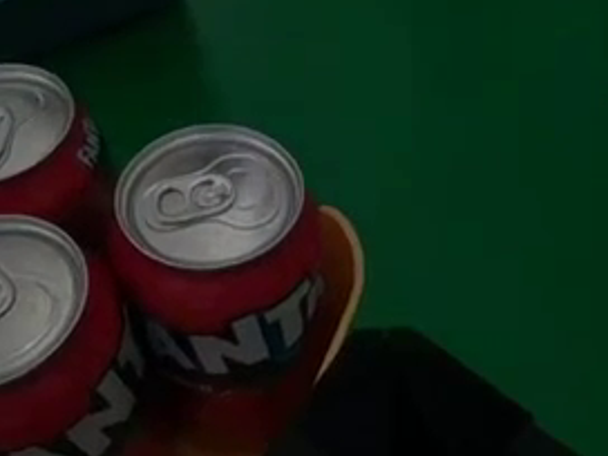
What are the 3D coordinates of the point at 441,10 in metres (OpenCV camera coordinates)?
(0.089, -0.141, 0.469)

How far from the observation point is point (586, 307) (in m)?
0.333

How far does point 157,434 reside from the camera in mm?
278

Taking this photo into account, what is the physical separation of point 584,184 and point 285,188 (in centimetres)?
22.4

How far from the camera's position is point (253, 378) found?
0.766 ft

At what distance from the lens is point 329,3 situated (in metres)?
0.476

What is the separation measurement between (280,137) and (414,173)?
7.7 cm

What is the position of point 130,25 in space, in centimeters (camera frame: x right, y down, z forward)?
(-11.0, -12.9, 46.4)

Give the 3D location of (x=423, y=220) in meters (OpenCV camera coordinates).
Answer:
(0.060, -0.004, 0.365)

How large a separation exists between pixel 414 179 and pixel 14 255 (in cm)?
23.1

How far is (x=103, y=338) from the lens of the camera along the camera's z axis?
0.636ft

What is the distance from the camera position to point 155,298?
20.3 centimetres

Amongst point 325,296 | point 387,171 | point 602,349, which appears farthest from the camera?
point 387,171

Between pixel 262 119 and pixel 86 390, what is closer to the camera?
pixel 86 390

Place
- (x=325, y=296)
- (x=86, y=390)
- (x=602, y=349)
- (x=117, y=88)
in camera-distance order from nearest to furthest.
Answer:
(x=86, y=390) → (x=325, y=296) → (x=602, y=349) → (x=117, y=88)

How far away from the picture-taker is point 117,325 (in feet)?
0.661

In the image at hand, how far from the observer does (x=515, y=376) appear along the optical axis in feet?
1.023

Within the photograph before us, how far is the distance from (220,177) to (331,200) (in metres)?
0.164

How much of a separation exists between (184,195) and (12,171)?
5.3 centimetres

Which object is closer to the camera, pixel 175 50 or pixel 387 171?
pixel 387 171

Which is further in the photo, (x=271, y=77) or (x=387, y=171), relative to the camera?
(x=271, y=77)

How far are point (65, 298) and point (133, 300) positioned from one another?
0.023 metres

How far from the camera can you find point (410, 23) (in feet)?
1.515
